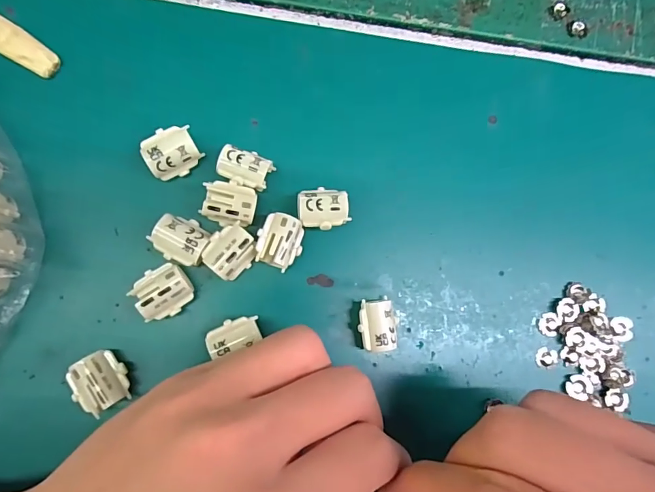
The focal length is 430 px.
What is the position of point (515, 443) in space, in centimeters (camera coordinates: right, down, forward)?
(5.7, 6.0, 12.9)

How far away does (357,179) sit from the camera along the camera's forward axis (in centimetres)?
20.4

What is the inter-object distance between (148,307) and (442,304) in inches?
5.12

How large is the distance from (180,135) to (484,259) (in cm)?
15.0

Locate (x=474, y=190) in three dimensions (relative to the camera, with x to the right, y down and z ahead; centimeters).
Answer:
(7.2, -2.7, 20.9)

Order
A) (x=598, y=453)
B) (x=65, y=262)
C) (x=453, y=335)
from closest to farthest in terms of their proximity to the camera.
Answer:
(x=598, y=453), (x=65, y=262), (x=453, y=335)

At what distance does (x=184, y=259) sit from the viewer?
176mm

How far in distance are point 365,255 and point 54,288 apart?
5.29 inches

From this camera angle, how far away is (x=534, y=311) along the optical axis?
0.207 metres

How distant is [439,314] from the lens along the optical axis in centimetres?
20.1

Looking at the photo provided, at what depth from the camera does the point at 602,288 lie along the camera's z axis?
0.213m

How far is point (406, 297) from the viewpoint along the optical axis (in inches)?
7.89

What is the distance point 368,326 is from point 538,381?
89mm

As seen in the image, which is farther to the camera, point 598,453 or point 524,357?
point 524,357

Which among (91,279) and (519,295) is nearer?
(91,279)

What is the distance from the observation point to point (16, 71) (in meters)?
0.180

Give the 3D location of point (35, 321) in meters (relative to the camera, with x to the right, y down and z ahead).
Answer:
(-0.120, 0.031, 0.176)

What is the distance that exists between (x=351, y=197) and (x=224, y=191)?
5.9cm

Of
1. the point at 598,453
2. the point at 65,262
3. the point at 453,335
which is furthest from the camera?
the point at 453,335

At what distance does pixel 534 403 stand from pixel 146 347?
0.504 feet

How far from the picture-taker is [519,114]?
0.217 m

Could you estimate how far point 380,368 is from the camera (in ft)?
0.636
